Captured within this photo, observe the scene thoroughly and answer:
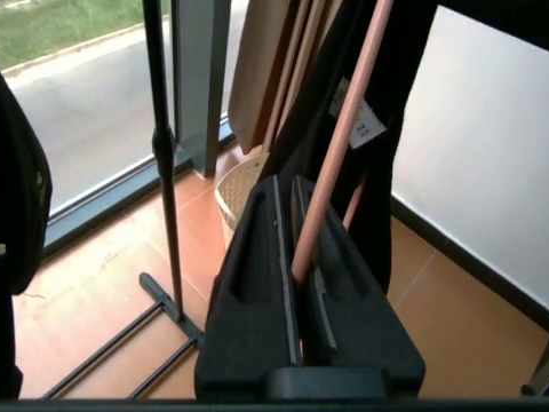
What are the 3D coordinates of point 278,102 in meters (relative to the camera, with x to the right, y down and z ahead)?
(0.013, -0.381, 1.363)

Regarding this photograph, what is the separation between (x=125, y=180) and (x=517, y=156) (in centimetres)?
133.2

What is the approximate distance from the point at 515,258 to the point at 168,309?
1240 millimetres

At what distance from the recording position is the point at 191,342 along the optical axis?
1153mm

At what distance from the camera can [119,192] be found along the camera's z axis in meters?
1.349

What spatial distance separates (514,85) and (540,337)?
948mm

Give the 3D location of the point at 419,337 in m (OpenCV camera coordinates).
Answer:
(0.509, 0.462, 1.320)

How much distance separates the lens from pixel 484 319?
140.3 centimetres

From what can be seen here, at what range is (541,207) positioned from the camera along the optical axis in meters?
1.208

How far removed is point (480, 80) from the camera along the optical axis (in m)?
1.103

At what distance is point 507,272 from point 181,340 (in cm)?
121.8

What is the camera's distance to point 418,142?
135.1 centimetres

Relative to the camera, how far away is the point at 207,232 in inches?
55.41

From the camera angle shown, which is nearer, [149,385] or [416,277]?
[149,385]

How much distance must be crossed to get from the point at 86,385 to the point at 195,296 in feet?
1.320

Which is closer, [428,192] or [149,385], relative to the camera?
[149,385]

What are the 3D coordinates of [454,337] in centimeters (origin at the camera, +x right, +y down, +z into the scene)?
(64.3, 46.9, 134.1)

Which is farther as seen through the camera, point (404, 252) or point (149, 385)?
point (404, 252)

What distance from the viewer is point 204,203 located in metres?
1.490

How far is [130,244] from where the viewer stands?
1.318 meters

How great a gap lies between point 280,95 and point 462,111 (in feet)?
1.966
